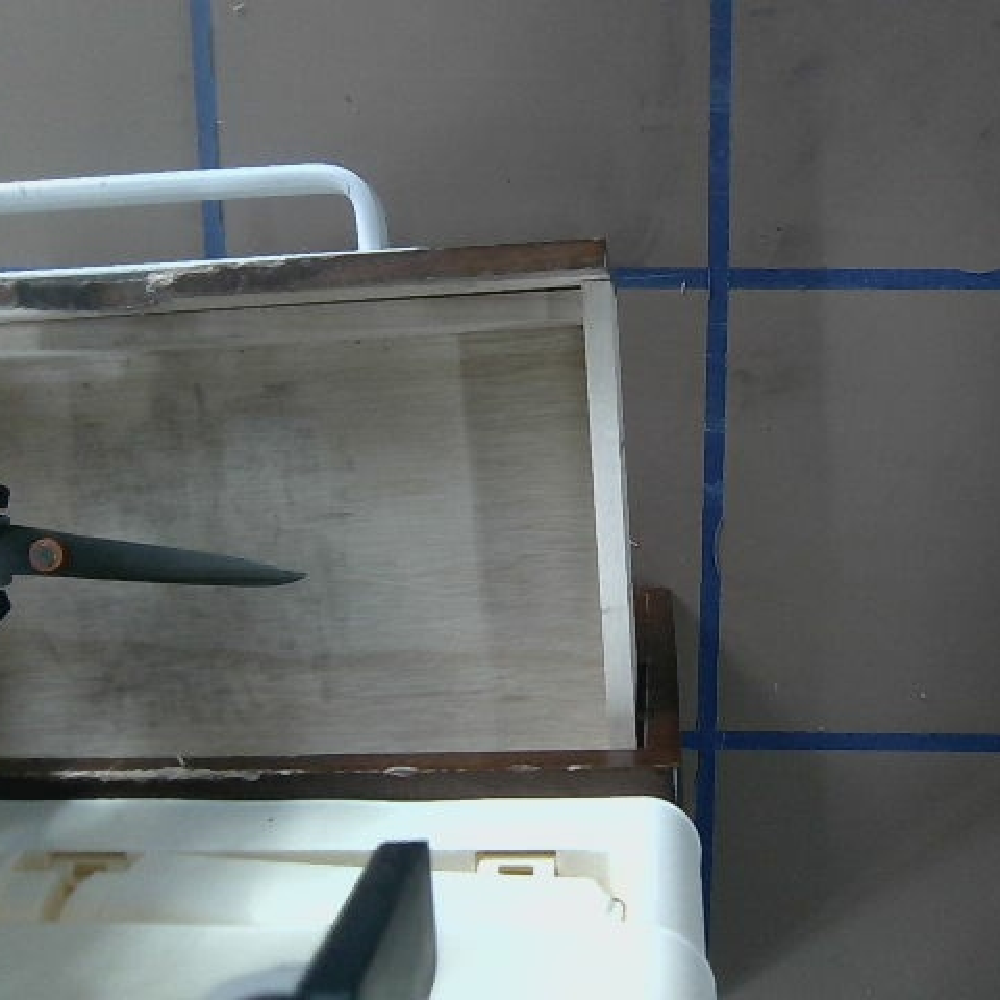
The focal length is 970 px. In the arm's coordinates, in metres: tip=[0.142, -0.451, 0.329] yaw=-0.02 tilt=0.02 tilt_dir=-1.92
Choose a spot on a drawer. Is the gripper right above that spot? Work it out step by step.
Drawer: at (603, 503)
Going straight down, the gripper lands at: (682, 536)
Offset right in the image: about -0.028 m
Offset up in the image: about 0.038 m
Image right, in the arm's axes = (cos(yaw), sin(yaw)) = (cos(-0.02), sin(-0.02)) = (1.000, -0.020)
Image up, in the arm's axes = (-sin(yaw), cos(yaw)) = (0.020, 1.000)
Move = offset right * image right + offset up * image up = -0.028 * (1.000, -0.020) + 0.038 * (0.020, 1.000) = (-0.027, 0.039) m
New position = tip + move = (0.142, -0.451) + (-0.027, 0.039) = (0.115, -0.412) m
Distance to move = sqrt((-0.027)^2 + 0.039^2) = 0.047 m
Lined up (within 0.02 m)? 0.047 >= 0.02, so no
